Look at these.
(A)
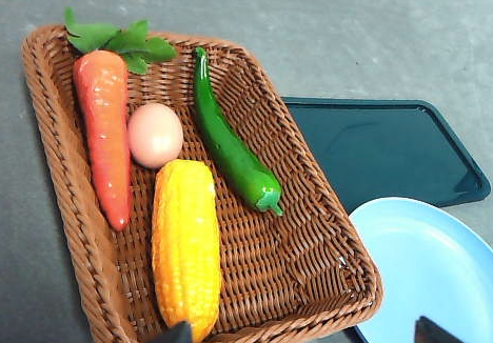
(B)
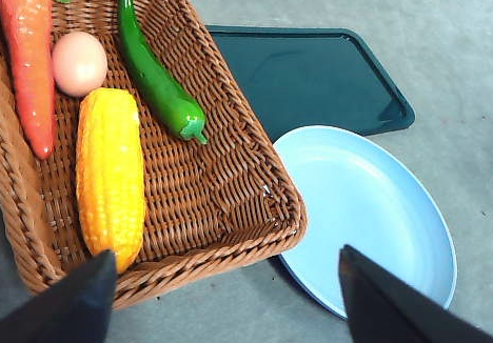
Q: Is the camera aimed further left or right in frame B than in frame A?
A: right
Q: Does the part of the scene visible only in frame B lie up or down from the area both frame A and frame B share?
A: down
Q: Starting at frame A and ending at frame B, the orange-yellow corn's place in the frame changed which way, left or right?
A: left
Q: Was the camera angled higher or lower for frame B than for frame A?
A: lower
